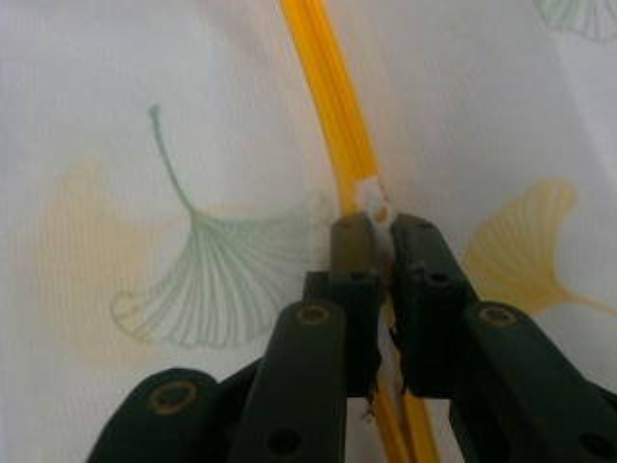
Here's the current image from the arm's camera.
> I'm trying to figure out if the zipper near (332, 87) or the point at (558, 402) is closer to the camera. Which?
the point at (558, 402)
> Straight-line distance, the point at (149, 203) to the zipper near (332, 87) (meters)?
0.063 metres
> distance camera the point at (251, 199)
[meters]
0.107 metres
> How much is the distance from the point at (93, 257) to the point at (251, 199) (meters)?
0.053 metres
